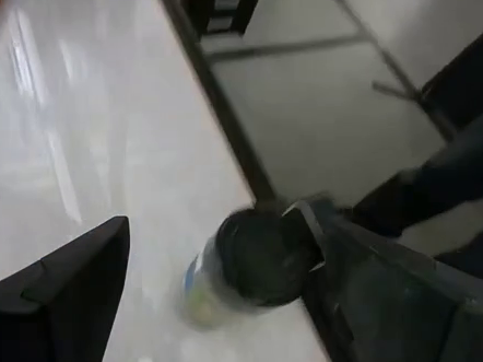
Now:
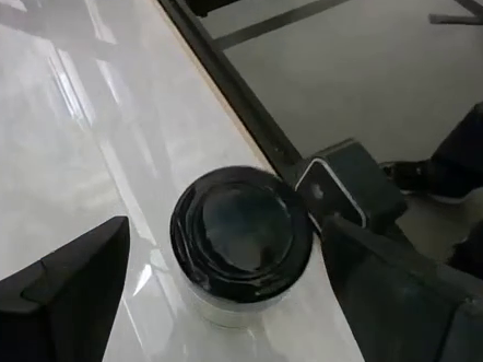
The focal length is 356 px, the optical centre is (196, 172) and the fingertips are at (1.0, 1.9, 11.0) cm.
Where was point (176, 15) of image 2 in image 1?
[181, 31]
